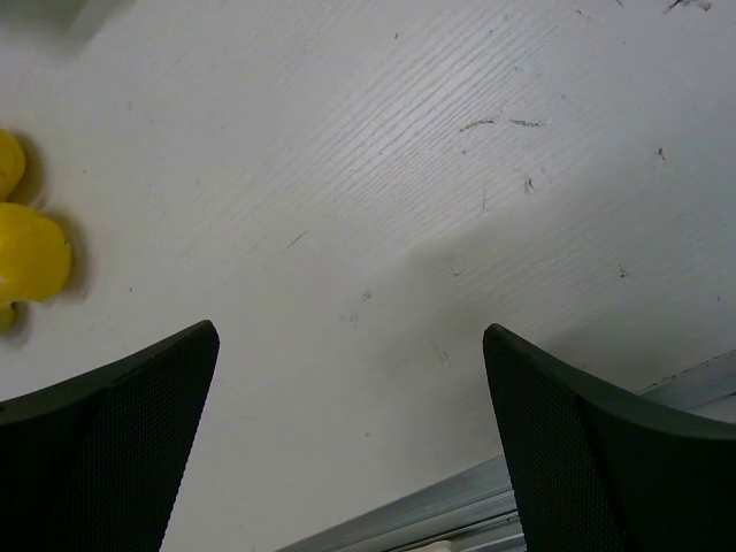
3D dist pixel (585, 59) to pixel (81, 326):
14 in
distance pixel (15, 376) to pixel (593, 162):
19 in
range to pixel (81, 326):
13 in
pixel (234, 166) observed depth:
10 in
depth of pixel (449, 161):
8 in
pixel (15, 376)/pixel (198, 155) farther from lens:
pixel (15, 376)
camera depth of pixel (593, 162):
7 in
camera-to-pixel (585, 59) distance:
7 in
